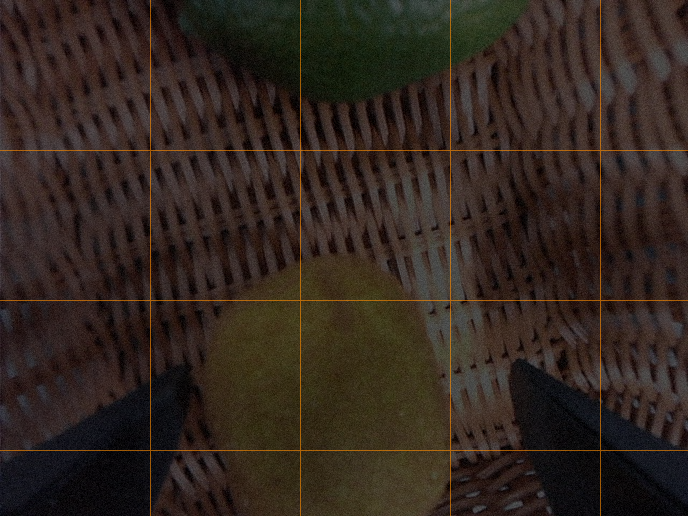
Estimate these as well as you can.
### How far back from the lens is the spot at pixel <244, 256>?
About 14.8cm

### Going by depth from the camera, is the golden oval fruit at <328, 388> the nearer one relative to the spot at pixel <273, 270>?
Yes

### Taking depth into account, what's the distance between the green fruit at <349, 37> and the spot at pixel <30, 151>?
About 9.5cm

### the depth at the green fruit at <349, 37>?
About 10.3cm

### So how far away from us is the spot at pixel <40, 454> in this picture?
About 8.1cm

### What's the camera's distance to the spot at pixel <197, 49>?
About 14.2cm

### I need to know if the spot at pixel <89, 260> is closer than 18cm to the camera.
Yes

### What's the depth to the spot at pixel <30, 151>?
About 13.5cm

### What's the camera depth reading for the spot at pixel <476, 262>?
About 15.2cm

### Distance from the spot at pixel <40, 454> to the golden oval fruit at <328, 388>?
About 5.1cm

